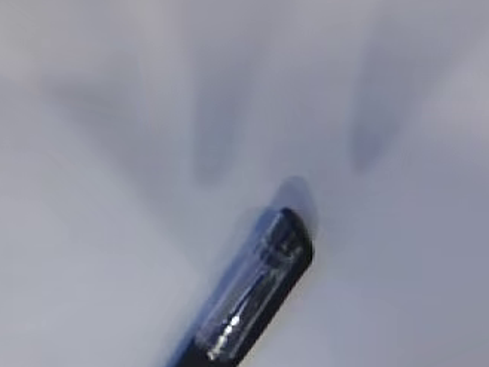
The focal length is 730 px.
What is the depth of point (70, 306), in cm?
16.7
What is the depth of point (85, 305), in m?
0.167
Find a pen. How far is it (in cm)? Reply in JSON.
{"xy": [277, 256], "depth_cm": 15.9}
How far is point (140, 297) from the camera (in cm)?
16.7
